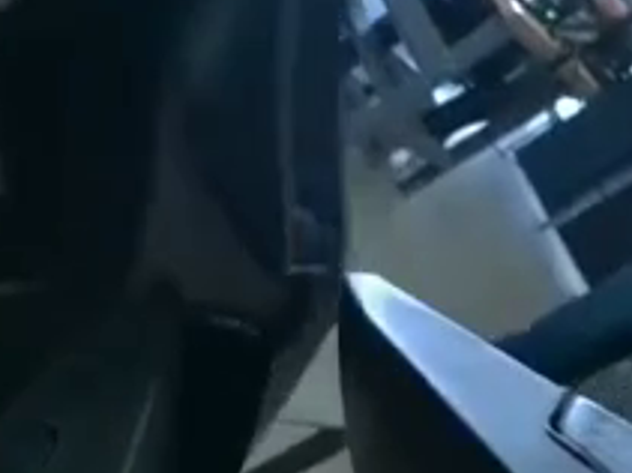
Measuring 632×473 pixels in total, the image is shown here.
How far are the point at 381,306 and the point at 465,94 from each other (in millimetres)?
3689

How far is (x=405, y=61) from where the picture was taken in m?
3.70

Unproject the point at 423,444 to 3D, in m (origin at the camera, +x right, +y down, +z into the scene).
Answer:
(0.009, 0.017, 0.084)

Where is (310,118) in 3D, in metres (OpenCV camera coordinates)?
(-0.001, -0.013, 0.107)

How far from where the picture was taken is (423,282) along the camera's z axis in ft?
11.79

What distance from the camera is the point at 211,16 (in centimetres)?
10.8

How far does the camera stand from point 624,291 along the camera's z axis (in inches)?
130.42

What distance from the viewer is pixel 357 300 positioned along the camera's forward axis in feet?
0.33

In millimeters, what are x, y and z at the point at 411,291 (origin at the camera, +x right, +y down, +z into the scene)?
(316, 184, 3454)

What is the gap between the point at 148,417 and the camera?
0.07m

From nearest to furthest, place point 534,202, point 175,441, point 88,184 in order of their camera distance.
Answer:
point 175,441, point 88,184, point 534,202

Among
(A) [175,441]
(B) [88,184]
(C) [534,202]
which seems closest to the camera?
(A) [175,441]

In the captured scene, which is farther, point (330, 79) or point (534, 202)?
point (534, 202)

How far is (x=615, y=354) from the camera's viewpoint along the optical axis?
10.855 feet

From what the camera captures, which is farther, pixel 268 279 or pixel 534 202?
pixel 534 202

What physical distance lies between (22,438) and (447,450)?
0.106 ft

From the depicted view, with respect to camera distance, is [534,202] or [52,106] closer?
[52,106]

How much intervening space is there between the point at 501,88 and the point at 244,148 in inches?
145.60

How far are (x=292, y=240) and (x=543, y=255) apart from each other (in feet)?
15.74

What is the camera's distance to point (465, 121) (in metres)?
3.83

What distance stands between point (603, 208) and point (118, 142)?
441.0 centimetres

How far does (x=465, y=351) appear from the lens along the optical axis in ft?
0.29
